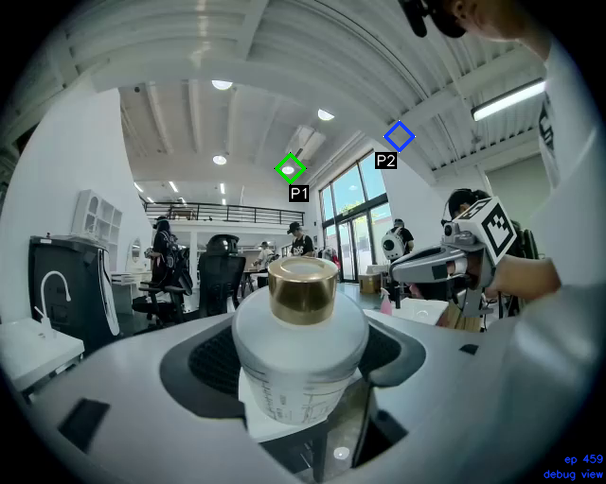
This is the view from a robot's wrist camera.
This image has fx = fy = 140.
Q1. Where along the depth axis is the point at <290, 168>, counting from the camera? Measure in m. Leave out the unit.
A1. 5.49

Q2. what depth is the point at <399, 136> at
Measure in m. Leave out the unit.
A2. 1.37

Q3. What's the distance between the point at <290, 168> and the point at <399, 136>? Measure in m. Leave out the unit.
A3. 4.77

